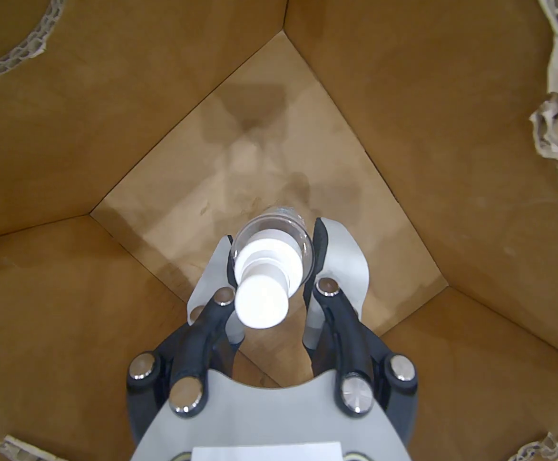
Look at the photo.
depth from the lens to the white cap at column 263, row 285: 0.07 metres
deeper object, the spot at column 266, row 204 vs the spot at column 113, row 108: the spot at column 266, row 204
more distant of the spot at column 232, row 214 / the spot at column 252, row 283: the spot at column 232, row 214
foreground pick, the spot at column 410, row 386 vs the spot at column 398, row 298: the spot at column 410, row 386
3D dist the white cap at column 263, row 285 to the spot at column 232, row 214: 0.14 metres
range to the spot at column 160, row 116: 0.15 metres
